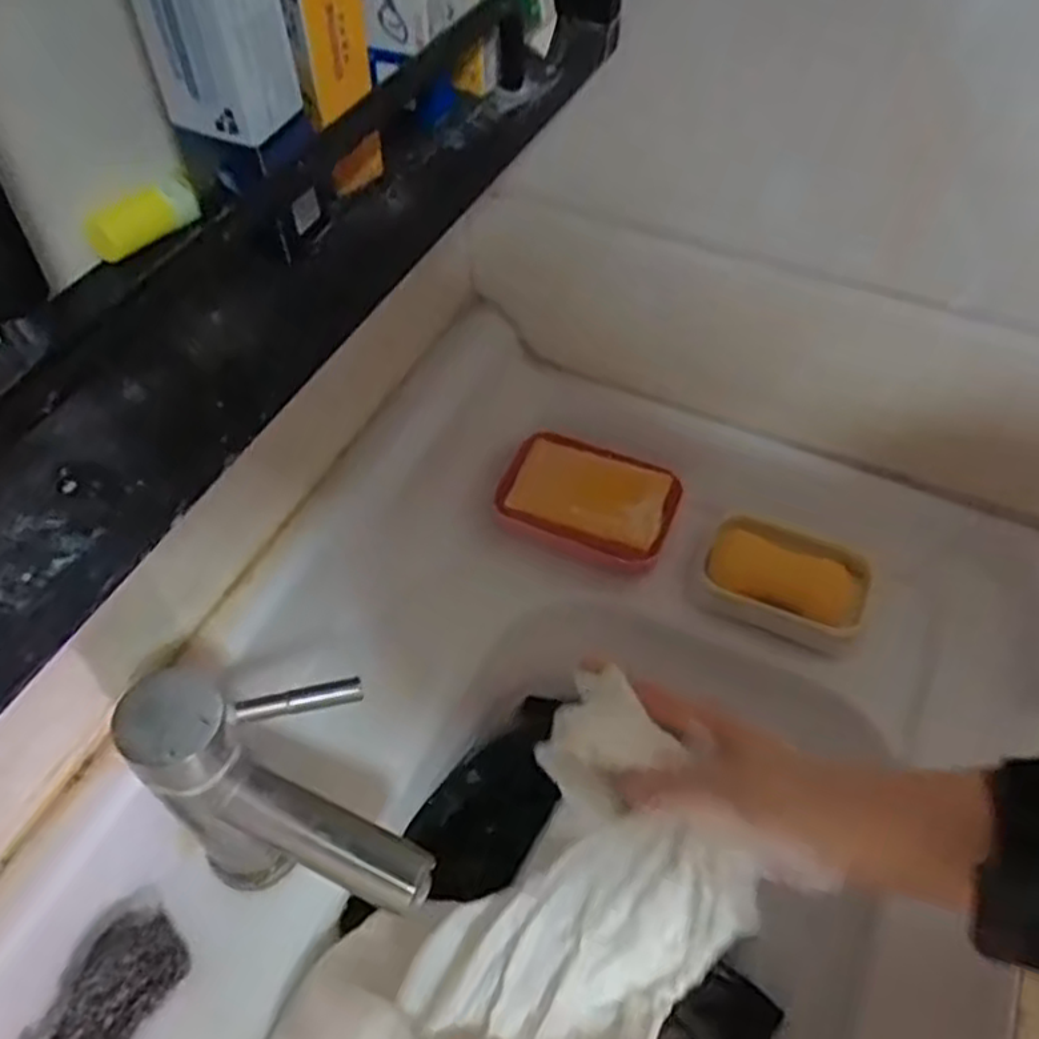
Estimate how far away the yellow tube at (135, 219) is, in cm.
31.0
